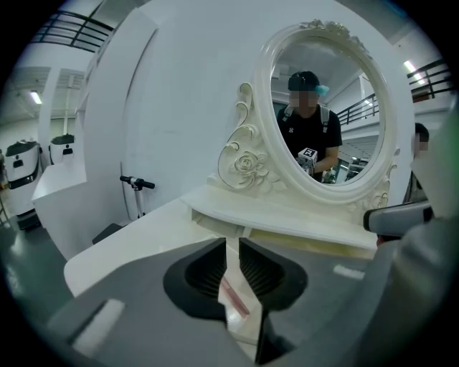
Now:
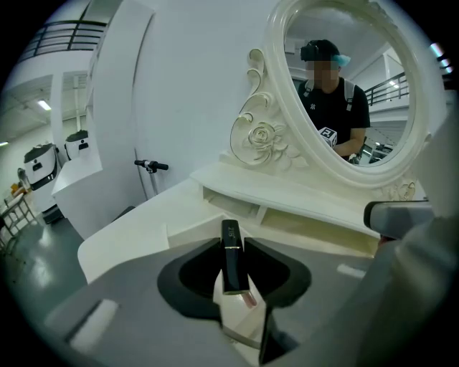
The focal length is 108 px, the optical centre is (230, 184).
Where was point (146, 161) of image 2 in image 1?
[132, 178]
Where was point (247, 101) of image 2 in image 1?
[235, 132]
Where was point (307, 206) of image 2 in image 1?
[286, 225]
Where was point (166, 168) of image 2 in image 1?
[152, 186]
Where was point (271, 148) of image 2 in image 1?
[254, 174]
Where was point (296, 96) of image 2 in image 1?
[277, 129]
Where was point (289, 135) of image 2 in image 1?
[270, 163]
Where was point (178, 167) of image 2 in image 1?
[164, 187]
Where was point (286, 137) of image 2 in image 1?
[267, 164]
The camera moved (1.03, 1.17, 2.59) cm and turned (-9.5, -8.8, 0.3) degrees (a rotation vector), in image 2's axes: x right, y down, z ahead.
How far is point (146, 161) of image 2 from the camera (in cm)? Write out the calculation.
In image 1: (132, 178)
Lens distortion: too large to triangulate
Depth ≈ 45.9 cm
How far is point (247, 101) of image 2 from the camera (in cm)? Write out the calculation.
In image 1: (235, 132)
Lens distortion: too large to triangulate
Depth ≈ 22.3 cm
